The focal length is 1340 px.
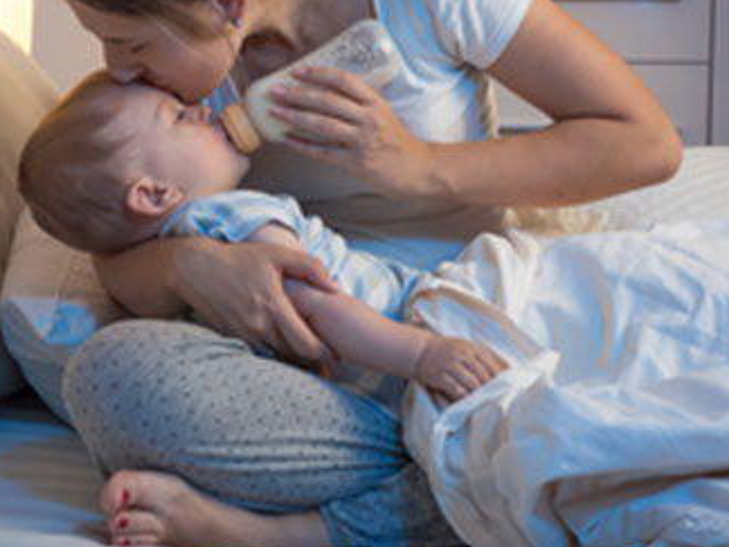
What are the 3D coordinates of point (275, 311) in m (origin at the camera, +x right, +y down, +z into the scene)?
(-0.08, 0.03, 1.16)

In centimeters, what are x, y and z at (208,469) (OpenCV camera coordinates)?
(-12, 15, 106)

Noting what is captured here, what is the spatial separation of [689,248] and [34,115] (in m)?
0.86

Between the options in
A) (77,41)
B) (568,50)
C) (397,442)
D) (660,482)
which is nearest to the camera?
(660,482)

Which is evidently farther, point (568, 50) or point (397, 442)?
point (568, 50)

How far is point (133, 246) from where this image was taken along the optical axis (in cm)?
131

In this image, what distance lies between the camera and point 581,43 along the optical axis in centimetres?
140

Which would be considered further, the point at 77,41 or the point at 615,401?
the point at 77,41

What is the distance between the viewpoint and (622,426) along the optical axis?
933 millimetres

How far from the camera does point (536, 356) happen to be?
1.13m

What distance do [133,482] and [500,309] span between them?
34cm

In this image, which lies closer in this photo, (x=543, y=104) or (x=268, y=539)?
(x=268, y=539)

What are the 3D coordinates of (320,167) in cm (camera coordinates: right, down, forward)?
(-5, -11, 144)

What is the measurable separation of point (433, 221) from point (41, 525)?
56 cm

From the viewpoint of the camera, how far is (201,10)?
1268 millimetres

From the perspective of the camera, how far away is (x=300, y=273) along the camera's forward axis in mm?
1183

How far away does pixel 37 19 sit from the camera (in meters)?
3.09

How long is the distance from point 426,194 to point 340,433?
0.35 meters

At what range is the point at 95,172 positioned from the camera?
4.13 feet

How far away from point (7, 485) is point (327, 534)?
31 cm

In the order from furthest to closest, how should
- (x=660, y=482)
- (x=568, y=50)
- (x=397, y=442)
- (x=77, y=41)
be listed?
(x=77, y=41) > (x=568, y=50) > (x=397, y=442) > (x=660, y=482)

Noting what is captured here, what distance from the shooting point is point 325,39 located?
143 cm

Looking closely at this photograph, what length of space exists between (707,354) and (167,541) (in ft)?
1.49
